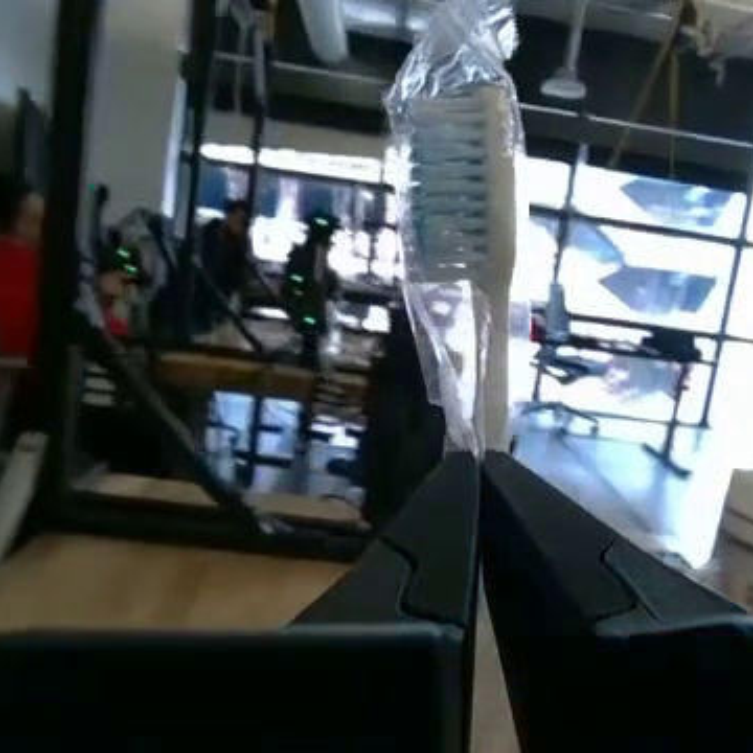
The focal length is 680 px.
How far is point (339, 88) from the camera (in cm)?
445.5
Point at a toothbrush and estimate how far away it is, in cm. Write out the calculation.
Location: (463, 157)
Endpoints: (420, 273), (511, 267)
Size in pixels = sqrt((511 - 420)**2 + (273 - 267)**2) = 91 px
True size ~ 1.5 cm
Depth = focal length * true size / size in pixels = 680 * 1.5 / 91 = 11.2 cm
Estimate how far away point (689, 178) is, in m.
4.540
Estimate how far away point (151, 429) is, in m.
0.725
